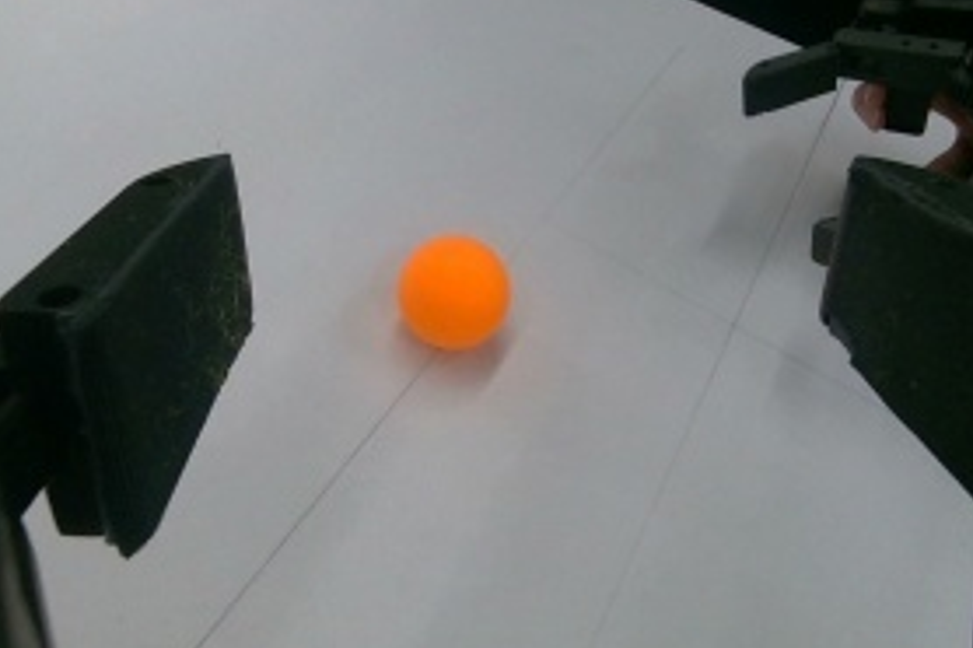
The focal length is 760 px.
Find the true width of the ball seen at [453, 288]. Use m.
Approximately 0.041 metres.
